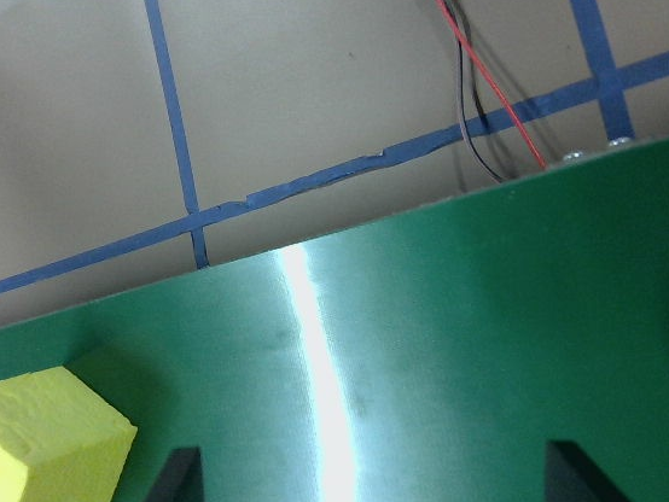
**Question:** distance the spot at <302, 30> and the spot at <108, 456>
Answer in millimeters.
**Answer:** Somewhere around 244 mm.

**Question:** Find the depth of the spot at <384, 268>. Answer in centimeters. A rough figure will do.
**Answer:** 22 cm.

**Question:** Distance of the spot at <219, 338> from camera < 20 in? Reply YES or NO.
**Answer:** YES

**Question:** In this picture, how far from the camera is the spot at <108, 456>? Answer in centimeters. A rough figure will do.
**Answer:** 27 cm from the camera.

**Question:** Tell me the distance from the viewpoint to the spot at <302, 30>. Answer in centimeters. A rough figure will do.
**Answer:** Roughly 31 cm from the viewpoint.

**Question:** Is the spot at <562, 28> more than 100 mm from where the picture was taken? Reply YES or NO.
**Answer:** YES

